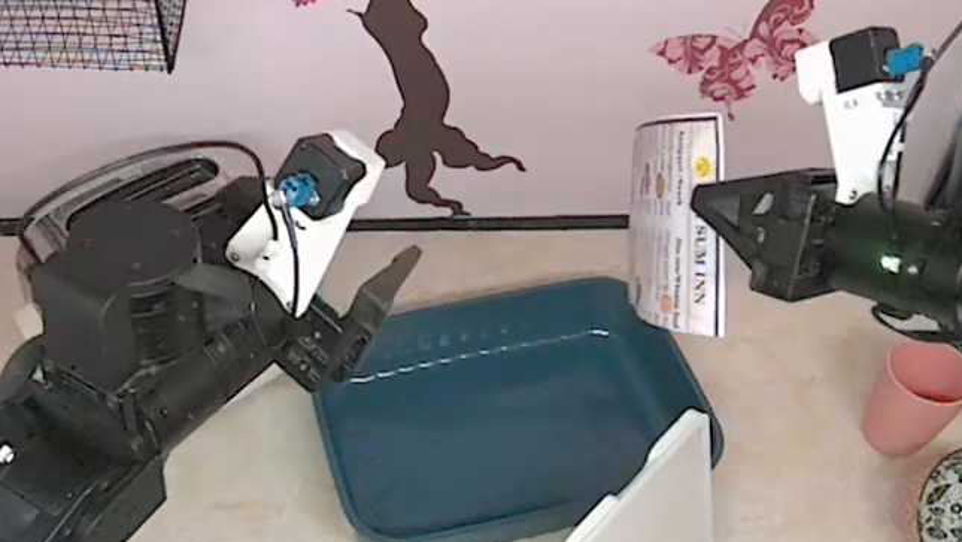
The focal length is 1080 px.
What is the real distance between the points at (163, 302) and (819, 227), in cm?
35.7
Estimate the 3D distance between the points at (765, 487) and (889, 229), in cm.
49.5
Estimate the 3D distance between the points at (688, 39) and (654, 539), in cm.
53.5
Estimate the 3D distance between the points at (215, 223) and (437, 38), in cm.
61.9
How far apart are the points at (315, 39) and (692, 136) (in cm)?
53.5
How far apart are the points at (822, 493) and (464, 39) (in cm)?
57.1
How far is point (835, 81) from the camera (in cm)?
59.1
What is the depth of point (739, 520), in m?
1.00
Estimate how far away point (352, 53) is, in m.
1.12
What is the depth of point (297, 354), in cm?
58.8
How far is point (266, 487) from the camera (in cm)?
102.9
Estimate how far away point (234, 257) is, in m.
0.57
